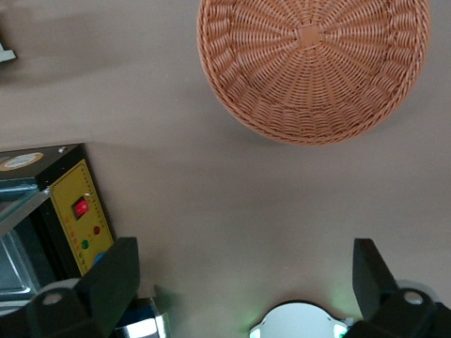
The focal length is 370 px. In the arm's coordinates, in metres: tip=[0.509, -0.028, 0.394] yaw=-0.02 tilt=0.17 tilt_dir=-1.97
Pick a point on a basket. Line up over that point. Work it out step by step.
Basket: pixel (313, 26)
Where the gripper would land: (282, 78)
Offset right in the image: about 0.043 m
Offset up in the image: about 0.072 m
Image right, in the arm's axes = (cos(yaw), sin(yaw)) = (cos(-0.02), sin(-0.02)) = (1.000, -0.020)
Image up, in the arm's axes = (-sin(yaw), cos(yaw)) = (0.020, 1.000)
Move = offset right * image right + offset up * image up = 0.043 * (1.000, -0.020) + 0.072 * (0.020, 1.000) = (0.044, 0.071) m
Target = tip + move = (0.509, -0.028) + (0.044, 0.071) = (0.553, 0.043) m
Length of the move = sqrt(0.044^2 + 0.071^2) = 0.084 m
Lined up before the move (within 0.02 m)? 0.084 >= 0.02, so no
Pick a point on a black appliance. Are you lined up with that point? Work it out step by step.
Black appliance: pixel (29, 216)
Where the gripper would land: (282, 78)
Offset right in the image: about -0.330 m
Offset up in the image: about -0.160 m
Image right, in the arm's axes = (cos(yaw), sin(yaw)) = (cos(-0.02), sin(-0.02)) = (1.000, -0.020)
Image up, in the arm's axes = (-sin(yaw), cos(yaw)) = (0.020, 1.000)
Move = offset right * image right + offset up * image up = -0.330 * (1.000, -0.020) + (-0.160) * (0.020, 1.000) = (-0.333, -0.153) m
Target = tip + move = (0.509, -0.028) + (-0.333, -0.153) = (0.176, -0.181) m
Length of the move = sqrt((-0.333)^2 + (-0.153)^2) = 0.366 m
Lined up (within 0.02 m)? 0.366 >= 0.02, so no
